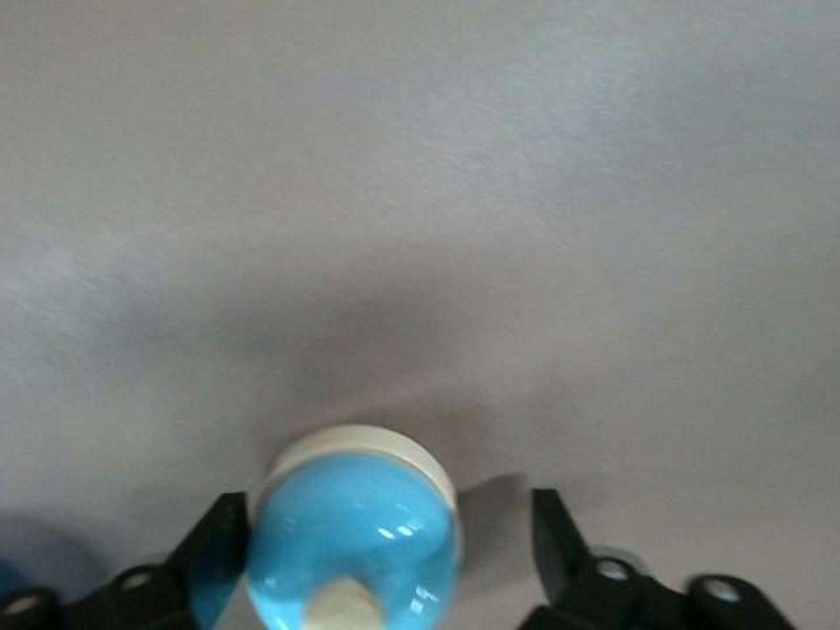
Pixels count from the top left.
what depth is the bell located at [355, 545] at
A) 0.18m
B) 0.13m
B
